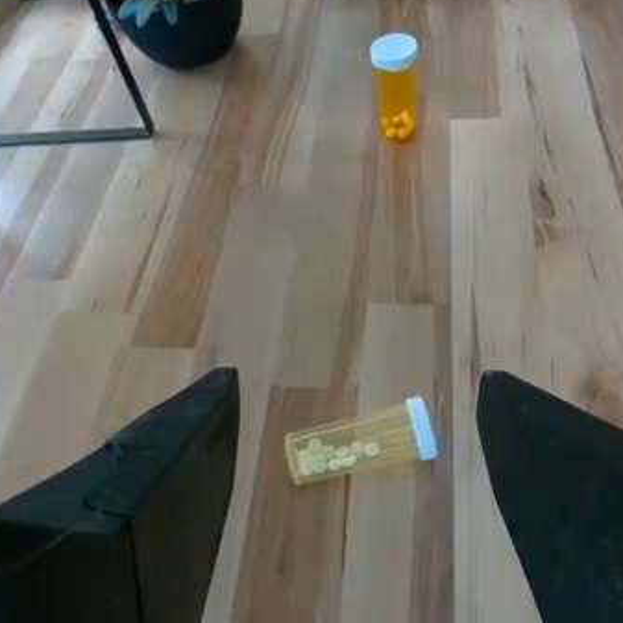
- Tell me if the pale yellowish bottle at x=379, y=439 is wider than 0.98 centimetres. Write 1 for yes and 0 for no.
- 1
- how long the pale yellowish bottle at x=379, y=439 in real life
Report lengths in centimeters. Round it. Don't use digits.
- Seven centimetres
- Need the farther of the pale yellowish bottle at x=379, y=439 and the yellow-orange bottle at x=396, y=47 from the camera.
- The yellow-orange bottle
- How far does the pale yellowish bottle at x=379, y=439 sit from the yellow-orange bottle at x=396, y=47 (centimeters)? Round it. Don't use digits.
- Twenty-two centimetres
